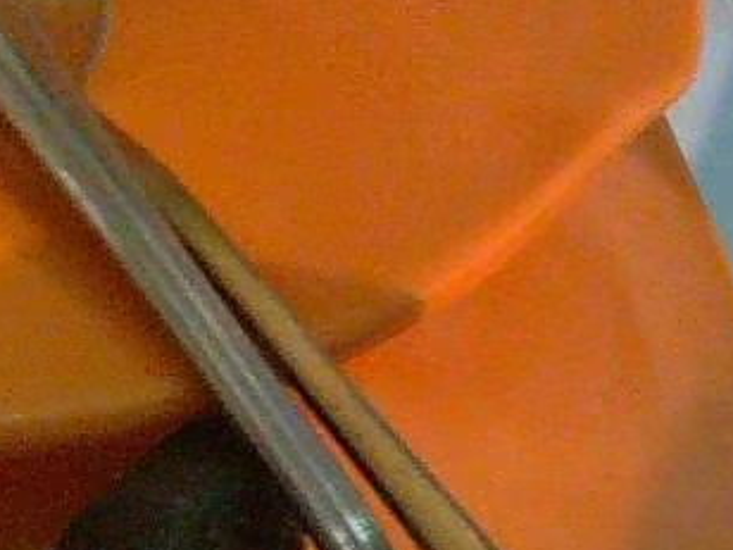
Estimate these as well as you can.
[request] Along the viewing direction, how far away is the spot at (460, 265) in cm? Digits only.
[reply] 11.5
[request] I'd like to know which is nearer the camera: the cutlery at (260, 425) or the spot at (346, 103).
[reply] cutlery at (260, 425)
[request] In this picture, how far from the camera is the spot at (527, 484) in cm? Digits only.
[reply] 12.8
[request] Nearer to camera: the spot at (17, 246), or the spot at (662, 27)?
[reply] spot at (17, 246)
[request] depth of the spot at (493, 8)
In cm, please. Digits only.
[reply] 13.6
